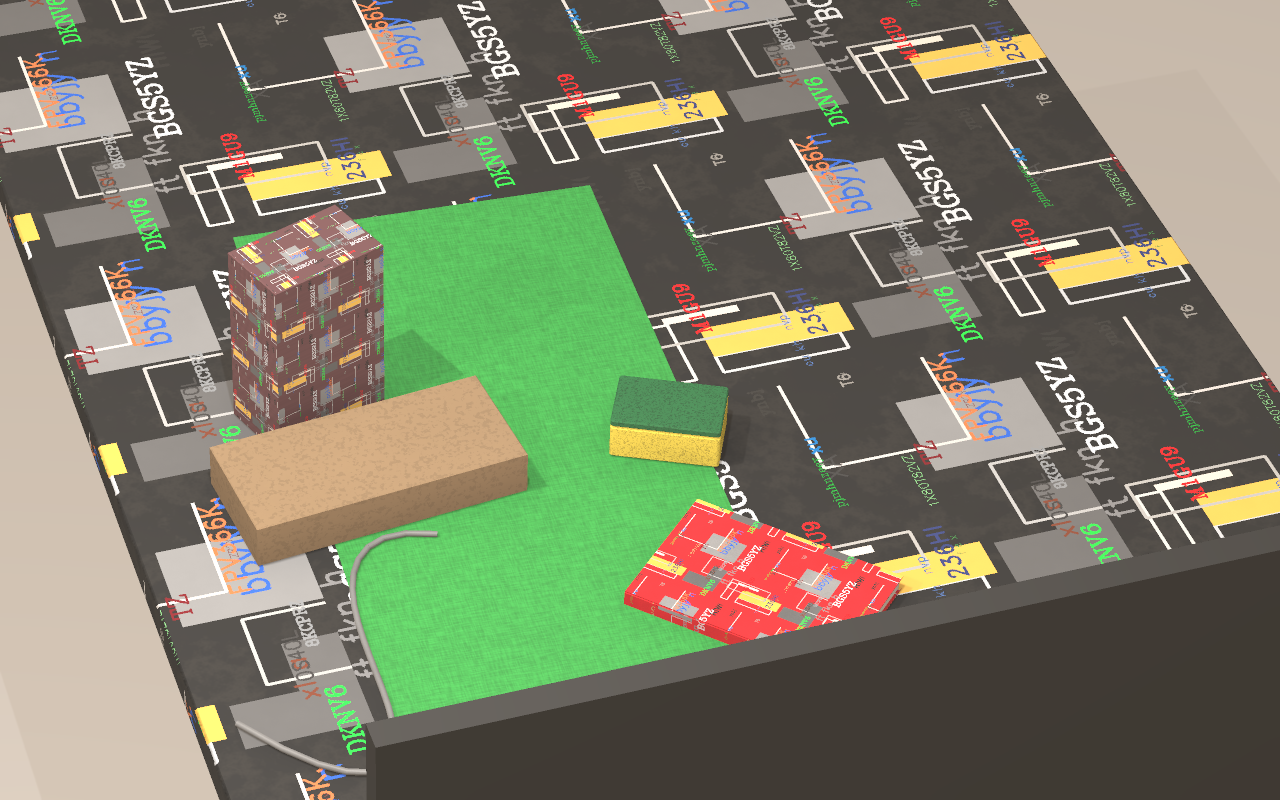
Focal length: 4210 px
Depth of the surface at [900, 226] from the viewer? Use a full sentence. The z-distance from the camera to the surface at [900, 226] is 3.48m.
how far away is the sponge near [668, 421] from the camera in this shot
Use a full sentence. The sponge near [668, 421] sits 3.22m from the camera.
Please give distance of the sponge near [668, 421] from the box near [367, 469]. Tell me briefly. Straight-line distance, the sponge near [668, 421] to the box near [367, 469]: 0.24m.
